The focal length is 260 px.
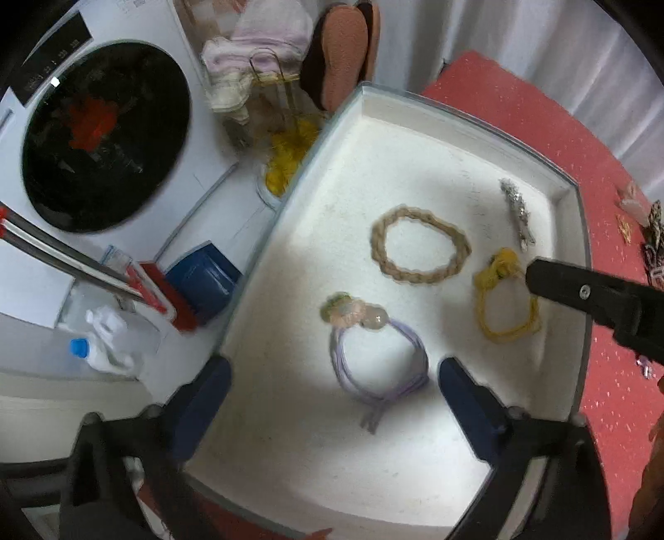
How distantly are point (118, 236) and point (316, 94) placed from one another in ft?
2.150

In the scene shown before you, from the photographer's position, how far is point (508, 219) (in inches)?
6.21

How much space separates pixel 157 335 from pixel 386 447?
849 mm

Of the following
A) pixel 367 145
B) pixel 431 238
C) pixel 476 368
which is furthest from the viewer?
pixel 367 145

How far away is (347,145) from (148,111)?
0.600 metres

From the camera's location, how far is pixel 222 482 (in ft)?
0.341

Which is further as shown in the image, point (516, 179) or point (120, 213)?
point (120, 213)

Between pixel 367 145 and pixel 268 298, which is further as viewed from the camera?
pixel 367 145

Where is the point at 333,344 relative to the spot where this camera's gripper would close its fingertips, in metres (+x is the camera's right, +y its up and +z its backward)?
(0.000, 0.002, -0.006)

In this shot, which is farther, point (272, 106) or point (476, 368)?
point (272, 106)

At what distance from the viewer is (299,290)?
0.481 ft

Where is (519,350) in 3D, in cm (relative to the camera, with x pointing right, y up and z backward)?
(12.1, -4.3, -13.2)

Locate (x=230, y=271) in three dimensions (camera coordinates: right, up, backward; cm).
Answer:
(-32.7, 4.0, -76.1)

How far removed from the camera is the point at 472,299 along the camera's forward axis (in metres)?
0.141

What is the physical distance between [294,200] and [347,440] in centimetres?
13.6

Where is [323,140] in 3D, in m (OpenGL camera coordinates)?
(-0.007, 0.089, -0.142)

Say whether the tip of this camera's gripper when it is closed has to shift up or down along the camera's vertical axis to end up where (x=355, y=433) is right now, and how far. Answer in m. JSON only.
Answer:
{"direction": "down", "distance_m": 0.047}

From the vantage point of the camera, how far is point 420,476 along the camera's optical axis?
0.115 meters

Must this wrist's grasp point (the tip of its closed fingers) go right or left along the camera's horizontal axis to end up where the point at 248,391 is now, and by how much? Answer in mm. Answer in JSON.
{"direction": "left", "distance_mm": 49}

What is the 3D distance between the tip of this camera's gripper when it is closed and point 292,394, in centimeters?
3.5

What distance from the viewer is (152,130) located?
0.442 m

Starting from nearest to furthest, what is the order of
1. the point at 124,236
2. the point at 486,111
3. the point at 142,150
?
1. the point at 486,111
2. the point at 142,150
3. the point at 124,236

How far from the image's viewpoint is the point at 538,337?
5.29 inches

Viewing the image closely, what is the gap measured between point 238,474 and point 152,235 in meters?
0.819

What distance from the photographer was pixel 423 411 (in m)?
0.125

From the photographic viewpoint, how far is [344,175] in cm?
16.9

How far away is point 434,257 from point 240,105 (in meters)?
0.495
